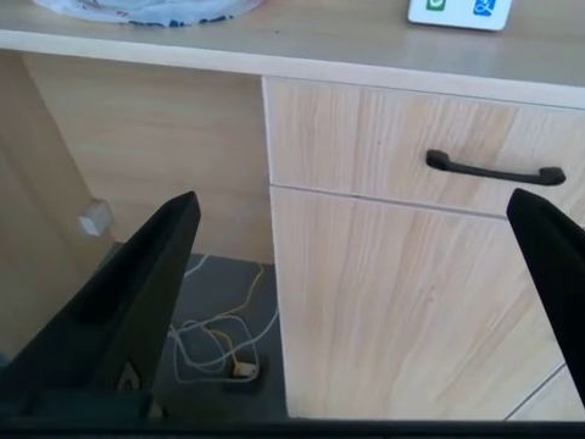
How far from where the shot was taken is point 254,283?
4.385 feet

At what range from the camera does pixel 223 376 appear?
115.3cm

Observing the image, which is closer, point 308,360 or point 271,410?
point 308,360

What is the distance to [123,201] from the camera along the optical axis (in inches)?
52.86

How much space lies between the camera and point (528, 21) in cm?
39.1

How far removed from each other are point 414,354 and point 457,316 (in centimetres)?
13.8

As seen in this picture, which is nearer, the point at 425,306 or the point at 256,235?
the point at 425,306

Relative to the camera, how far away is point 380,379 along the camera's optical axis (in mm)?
738

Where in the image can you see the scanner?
(461, 10)

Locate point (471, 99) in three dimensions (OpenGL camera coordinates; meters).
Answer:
(0.141, 0.095, -0.304)

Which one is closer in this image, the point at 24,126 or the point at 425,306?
the point at 425,306

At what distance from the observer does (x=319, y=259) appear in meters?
0.498

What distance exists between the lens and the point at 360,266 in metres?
0.493

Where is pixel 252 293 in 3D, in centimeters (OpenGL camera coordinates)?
(-12.2, -23.8, -131.4)

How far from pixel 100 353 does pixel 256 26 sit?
1.227 feet

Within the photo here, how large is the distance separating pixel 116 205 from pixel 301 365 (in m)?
0.906

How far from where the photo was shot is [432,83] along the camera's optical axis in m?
0.304

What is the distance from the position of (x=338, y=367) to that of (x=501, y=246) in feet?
1.396
